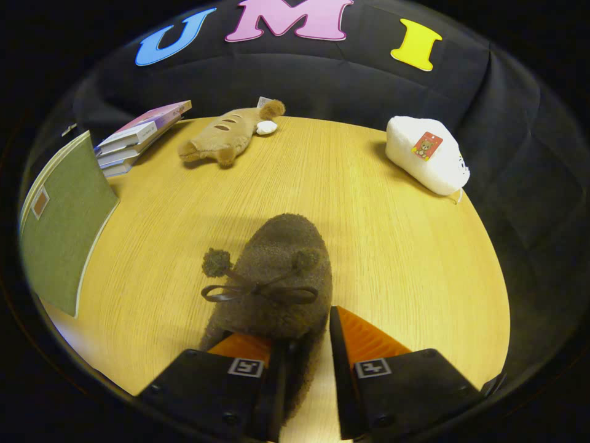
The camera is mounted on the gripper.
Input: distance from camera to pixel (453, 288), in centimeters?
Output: Pixel (453, 288) sits about 18.9 cm away.
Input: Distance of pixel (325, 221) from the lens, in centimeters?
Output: Depth: 25.8 cm.
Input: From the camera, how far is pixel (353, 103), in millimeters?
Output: Estimated at 516 mm.
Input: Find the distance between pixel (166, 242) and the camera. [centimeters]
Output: About 22.7 cm.
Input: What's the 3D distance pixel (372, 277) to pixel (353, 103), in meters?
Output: They're about 0.600 m apart.
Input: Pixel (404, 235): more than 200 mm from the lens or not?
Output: yes
